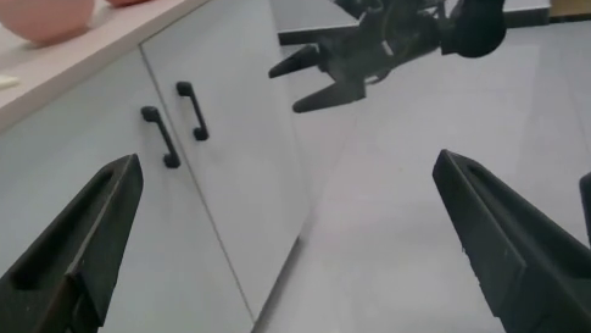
| the surface at 126,43 z-depth | 20.4 inches |
| the surface at 555,327 camera depth | 3.2 inches |
| depth to the surface at 290,245 | 43.9 inches |
| real distance the surface at 245,54 to the surface at 555,327 | 31.7 inches |
